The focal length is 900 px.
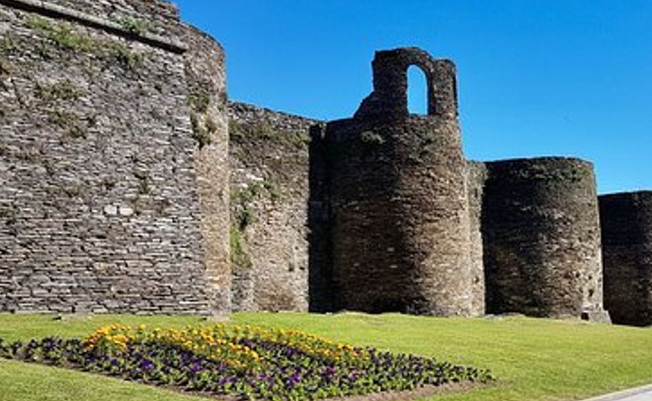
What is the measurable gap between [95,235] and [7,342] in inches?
218

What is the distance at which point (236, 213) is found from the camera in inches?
1166

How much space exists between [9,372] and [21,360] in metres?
1.16

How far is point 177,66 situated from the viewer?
21.8 m

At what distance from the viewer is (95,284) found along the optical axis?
60.4 ft

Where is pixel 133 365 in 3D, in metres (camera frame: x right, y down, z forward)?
(-2.66, 2.28, 12.51)

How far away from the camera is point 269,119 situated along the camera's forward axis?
106 ft

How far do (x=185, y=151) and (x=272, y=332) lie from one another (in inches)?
231

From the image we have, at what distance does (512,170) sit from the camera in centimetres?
4223

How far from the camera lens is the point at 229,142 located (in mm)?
30521

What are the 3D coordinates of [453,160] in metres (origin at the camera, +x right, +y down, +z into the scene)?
(4.81, -1.50, 33.67)

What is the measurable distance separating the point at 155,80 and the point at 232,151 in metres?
9.60

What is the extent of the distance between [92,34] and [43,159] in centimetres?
339

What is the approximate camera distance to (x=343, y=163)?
112 feet

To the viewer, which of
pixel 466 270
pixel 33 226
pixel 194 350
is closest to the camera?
pixel 194 350

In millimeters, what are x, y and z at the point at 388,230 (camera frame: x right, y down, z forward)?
(2286, 1097, 32722)

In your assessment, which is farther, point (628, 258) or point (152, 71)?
point (628, 258)

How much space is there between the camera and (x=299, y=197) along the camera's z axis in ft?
108

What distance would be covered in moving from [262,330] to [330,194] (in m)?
17.0

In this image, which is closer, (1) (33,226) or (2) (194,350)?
(2) (194,350)

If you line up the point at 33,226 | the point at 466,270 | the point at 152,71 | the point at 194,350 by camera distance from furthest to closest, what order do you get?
the point at 466,270 → the point at 152,71 → the point at 33,226 → the point at 194,350

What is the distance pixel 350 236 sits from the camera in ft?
109

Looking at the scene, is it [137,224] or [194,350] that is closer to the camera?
[194,350]
